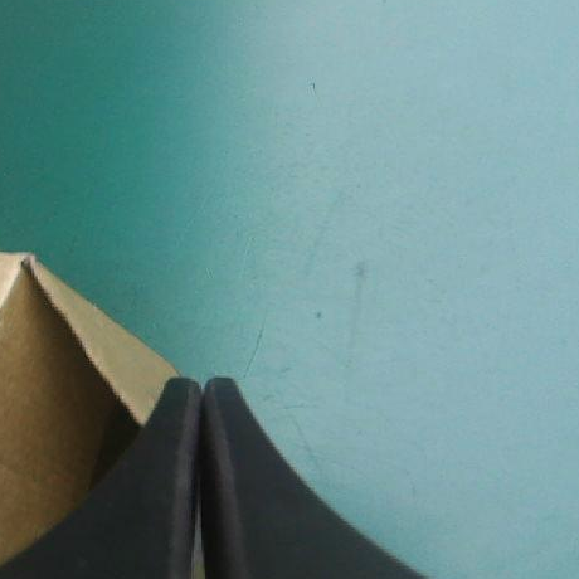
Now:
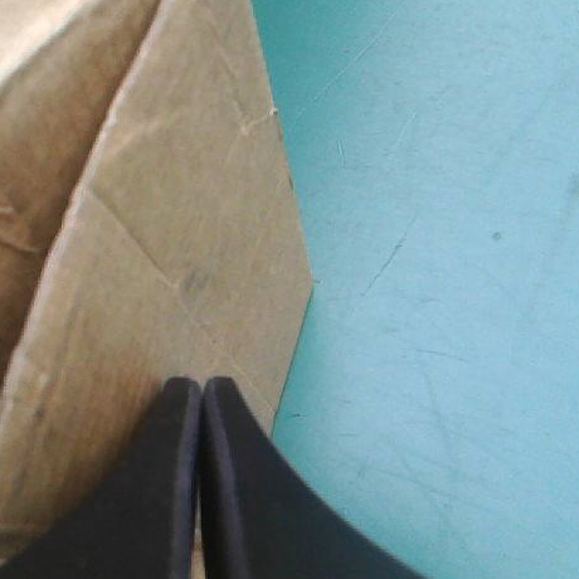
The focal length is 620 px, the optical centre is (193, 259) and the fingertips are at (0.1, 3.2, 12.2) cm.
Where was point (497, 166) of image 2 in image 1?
[310, 266]
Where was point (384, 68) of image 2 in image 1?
[224, 207]
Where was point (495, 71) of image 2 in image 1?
[296, 197]
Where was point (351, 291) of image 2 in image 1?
[237, 375]
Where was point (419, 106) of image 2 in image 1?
[253, 230]
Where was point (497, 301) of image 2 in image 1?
[328, 360]
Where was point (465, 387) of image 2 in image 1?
[321, 425]
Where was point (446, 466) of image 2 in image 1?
[321, 482]
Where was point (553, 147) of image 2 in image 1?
[342, 246]
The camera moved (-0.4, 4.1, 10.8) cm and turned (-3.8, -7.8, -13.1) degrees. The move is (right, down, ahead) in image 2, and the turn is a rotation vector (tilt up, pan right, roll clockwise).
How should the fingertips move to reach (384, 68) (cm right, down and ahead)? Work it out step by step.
Same point in image 1: (224, 207)
Lens distortion: small
Corrected for the turn = (224, 207) rotated by (3.8, 7.8, 13.1) degrees = (326, 183)
Parallax in y = 183 - 68 = 115 px
Pixels from centre = 183 - 259 = -76 px
Depth = (focal length × move down - pixels from centre × move ahead) / parallax = (620 × 4.1 - (-76) × 10.8) / 115 = (2542 - (-820.8)) / 115 = 3362.8 / 115 = 29.2 cm
Right of the camera = (x - centre x) × depth / focal length = (384 - 193) × 29.2 / 620 = 9.0 cm
Down from the camera = (y - centre y) × depth / focal length = (68 - 259) × 29.2 / 620 = -9.0 cm
Offset = (right, down, depth) - fingertips = (9.0, -9.0, 29.2) - (0.1, 3.2, 12.2) = (8.9, -12.2, 17.0) cm
Is that point where the fingertips would close? no
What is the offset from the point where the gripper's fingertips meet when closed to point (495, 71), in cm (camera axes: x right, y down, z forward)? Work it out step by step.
Same point in image 1: (296, 197)
Lens distortion: small
Corrected for the turn = (296, 197) rotated by (3.8, 7.8, 13.1) degrees = (403, 189)
Parallax in y = 189 - 71 = 118 px
Pixels from centre = 189 - 259 = -70 px
Depth = (focal length × move down - pixels from centre × move ahead) / parallax = (620 × 4.1 - (-70) × 10.8) / 118 = (2542 - (-756)) / 118 = 3298 / 118 = 27.9 cm
Right of the camera ≈ 13.4 cm
Down from the camera ≈ -8.4 cm
Offset = (right, down, depth) - fingertips = (13.4, -8.4, 27.9) - (0.1, 3.2, 12.2) = (13.3, -11.6, 15.7) cm
Is that point where the fingertips would close? no
